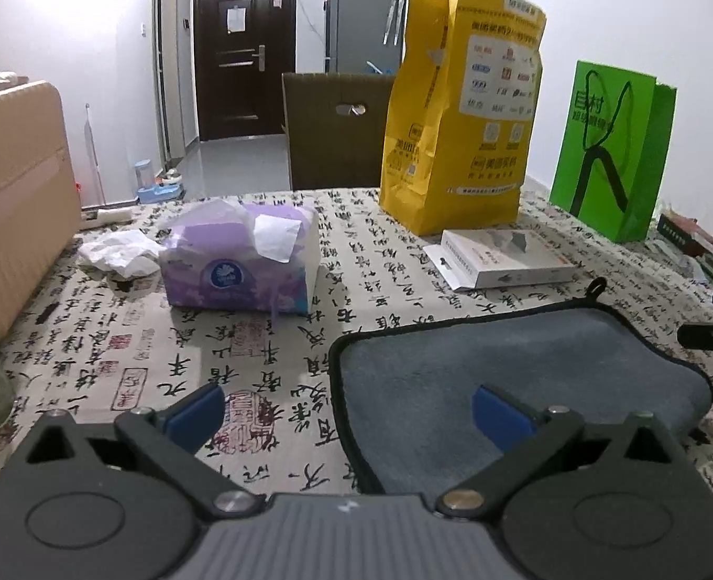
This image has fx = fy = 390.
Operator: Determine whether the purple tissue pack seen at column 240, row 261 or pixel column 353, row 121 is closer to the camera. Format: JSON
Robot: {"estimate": "purple tissue pack seen at column 240, row 261"}
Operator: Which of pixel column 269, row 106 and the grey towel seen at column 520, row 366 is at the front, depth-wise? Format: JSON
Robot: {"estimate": "grey towel seen at column 520, row 366"}
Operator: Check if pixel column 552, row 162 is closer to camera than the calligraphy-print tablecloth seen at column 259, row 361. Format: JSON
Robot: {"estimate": false}
